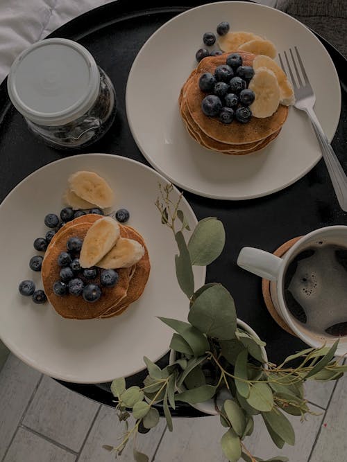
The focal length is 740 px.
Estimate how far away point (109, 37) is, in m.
0.78
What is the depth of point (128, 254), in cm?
68.7
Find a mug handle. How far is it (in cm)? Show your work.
Location: (259, 262)
Edge pixels: (239, 254), (279, 270)
Apparent span = sqrt((279 - 239)^2 + (270 - 254)^2) = 43 px
Physical span: about 3.7 cm
Depth = focal length * physical span / apparent span = 740 * 3.7 / 43 = 63.7 cm
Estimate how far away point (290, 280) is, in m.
0.69
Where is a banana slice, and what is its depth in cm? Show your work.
Location: (98, 241)
Edge pixels: (82, 267), (112, 218)
Apparent span = sqrt((112 - 82)^2 + (267 - 218)^2) = 57 px
Physical span: about 5.4 cm
Depth = focal length * physical span / apparent span = 740 * 5.4 / 57 = 70.1 cm
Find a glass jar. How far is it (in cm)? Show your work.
Location: (62, 93)
Edge pixels: (27, 48), (98, 138)
Apparent span = sqrt((98 - 27)^2 + (138 - 48)^2) = 115 px
Physical span: about 10.8 cm
Depth = focal length * physical span / apparent span = 740 * 10.8 / 115 = 69.5 cm
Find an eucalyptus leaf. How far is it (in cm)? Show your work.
Location: (214, 313)
Edge pixels: (208, 288), (221, 339)
Apparent span = sqrt((221 - 208)^2 + (339 - 288)^2) = 53 px
Physical span: about 3.8 cm
Depth = focal length * physical span / apparent span = 740 * 3.8 / 53 = 53.1 cm
